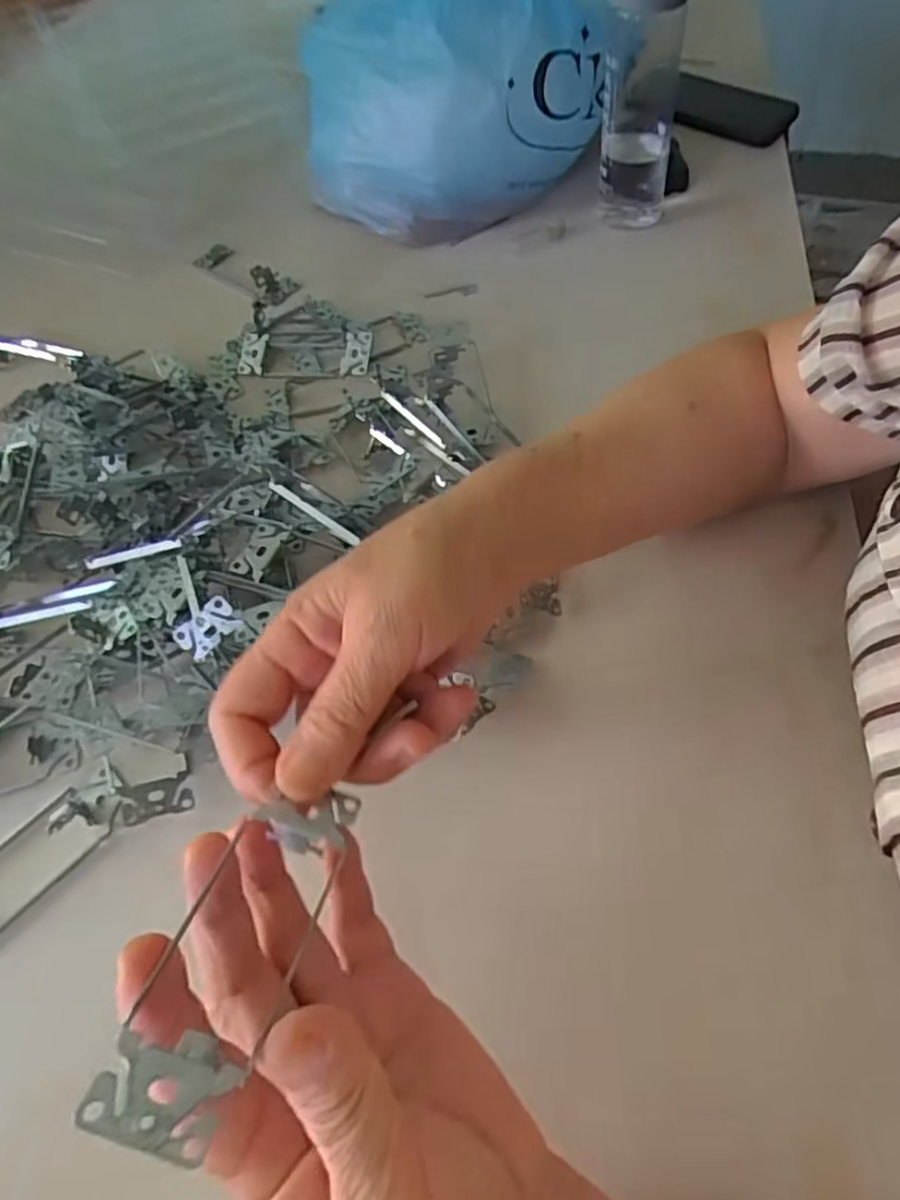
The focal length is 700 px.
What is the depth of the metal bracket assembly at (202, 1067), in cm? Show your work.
Edge pixels: (336, 790), (140, 1153)
Actual size ≈ 12.6 cm
Apparent size = √((336 − 140)² + (1153 − 790)²) = 413 px
Distance = focal length × actual size ÷ apparent size = 700 × 12.6 ÷ 413 = 21.4 cm
